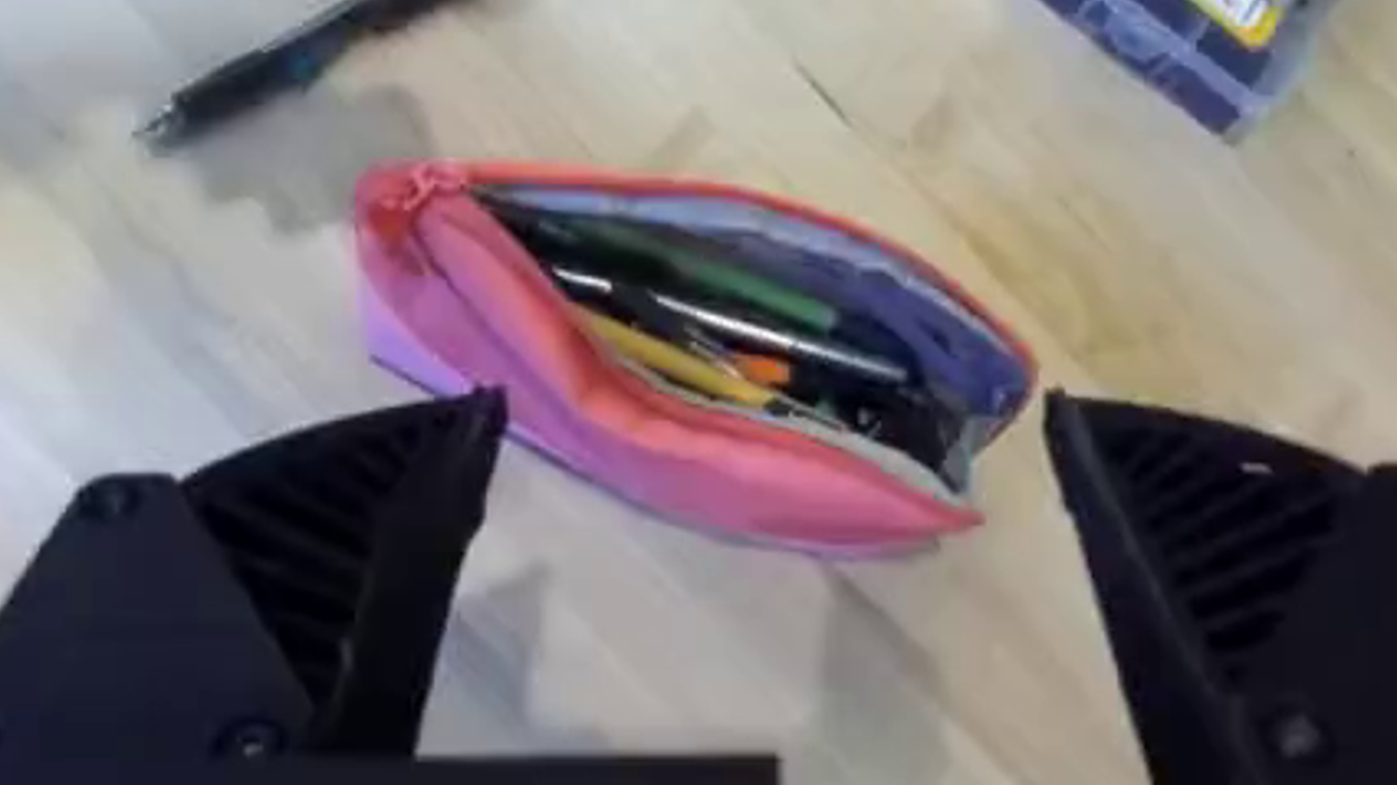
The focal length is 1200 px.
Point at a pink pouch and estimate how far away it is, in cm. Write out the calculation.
Location: (767, 477)
Opposite edges: (360, 237), (980, 443)
Size in the image = √((980 - 360)² + (443 - 237)²) = 653 px
Physical size ≈ 21.8 cm
Depth = focal length · physical size / size in the image = 1200 · 21.8 / 653 = 40.1 cm
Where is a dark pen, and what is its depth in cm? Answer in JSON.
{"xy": [271, 70], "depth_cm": 43.3}
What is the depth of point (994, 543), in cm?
45.8
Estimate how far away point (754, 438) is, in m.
0.364
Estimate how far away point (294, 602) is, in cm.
15.2
